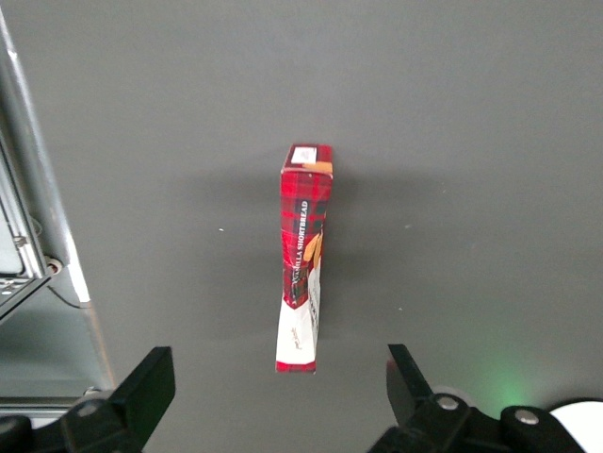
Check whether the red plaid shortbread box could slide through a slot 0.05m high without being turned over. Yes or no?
No

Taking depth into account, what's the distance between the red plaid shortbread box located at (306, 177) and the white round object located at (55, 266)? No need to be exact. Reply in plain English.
Measured in 3D, the distance from the red plaid shortbread box located at (306, 177) to the white round object located at (55, 266) is 0.37m.

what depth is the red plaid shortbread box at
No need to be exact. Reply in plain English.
The camera is separated from the red plaid shortbread box by 0.29m.

